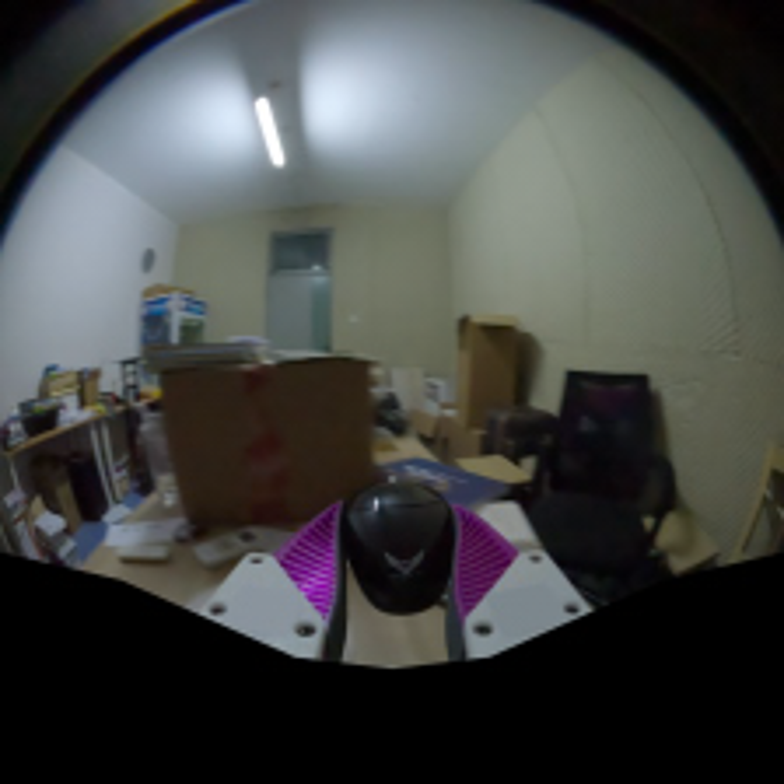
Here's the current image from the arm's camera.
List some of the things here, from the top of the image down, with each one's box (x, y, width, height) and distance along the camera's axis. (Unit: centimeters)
1. door: [266, 231, 66, 123]; 372.5 cm
2. brown cardboard box: [458, 315, 60, 115]; 210.9 cm
3. brown cardboard box: [161, 357, 217, 171]; 53.2 cm
4. black office chair: [528, 371, 148, 235]; 101.0 cm
5. black suitcase: [483, 406, 73, 102]; 173.0 cm
6. brown cardboard box: [410, 410, 31, 31]; 289.8 cm
7. brown cardboard box: [438, 413, 45, 53]; 237.4 cm
8. blue folder: [385, 458, 126, 50]; 64.2 cm
9. white power strip: [192, 525, 102, 42]; 40.1 cm

